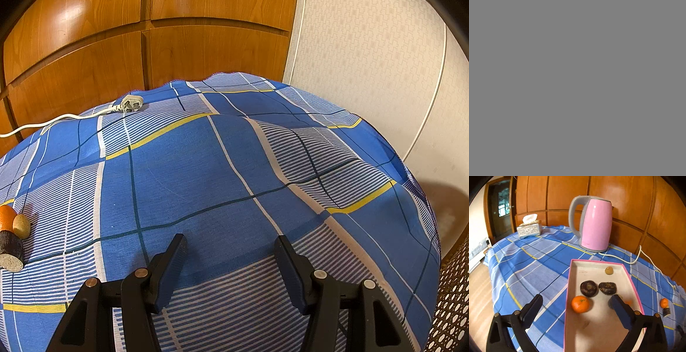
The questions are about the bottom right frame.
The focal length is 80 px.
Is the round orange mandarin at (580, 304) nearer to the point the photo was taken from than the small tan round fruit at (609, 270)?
Yes
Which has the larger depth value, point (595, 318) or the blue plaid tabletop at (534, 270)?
blue plaid tabletop at (534, 270)
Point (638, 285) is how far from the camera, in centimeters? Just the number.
24.7
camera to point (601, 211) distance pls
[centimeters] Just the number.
24.5
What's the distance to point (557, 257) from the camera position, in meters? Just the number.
0.323
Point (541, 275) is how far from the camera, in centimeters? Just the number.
24.7
